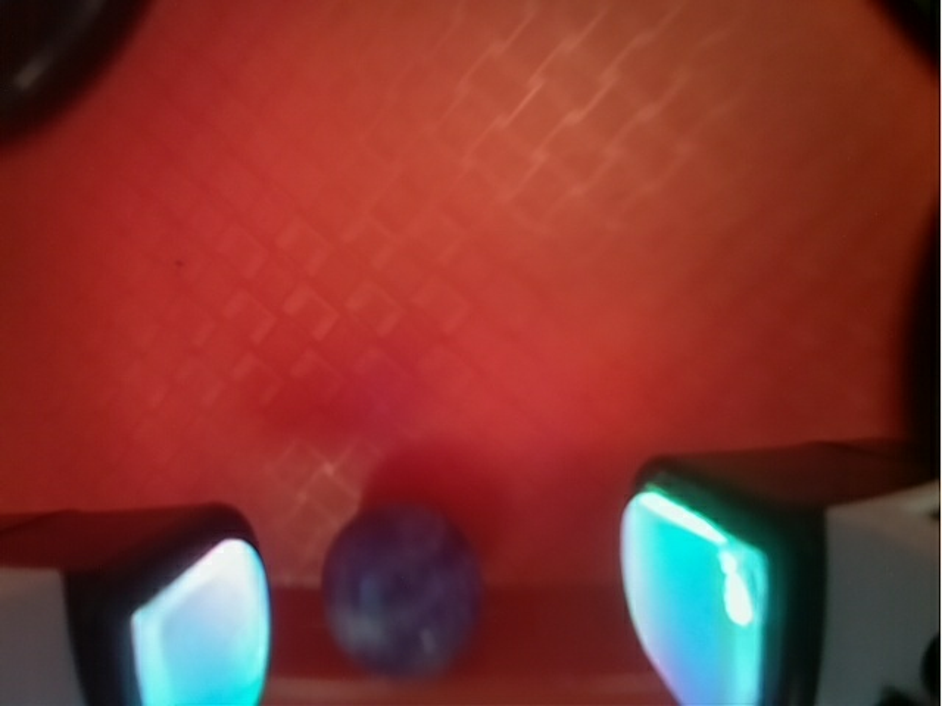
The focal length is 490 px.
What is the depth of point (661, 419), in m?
0.080
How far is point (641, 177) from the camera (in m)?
0.075
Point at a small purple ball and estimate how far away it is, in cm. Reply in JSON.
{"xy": [401, 584], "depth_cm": 6.9}
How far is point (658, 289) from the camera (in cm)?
7.7
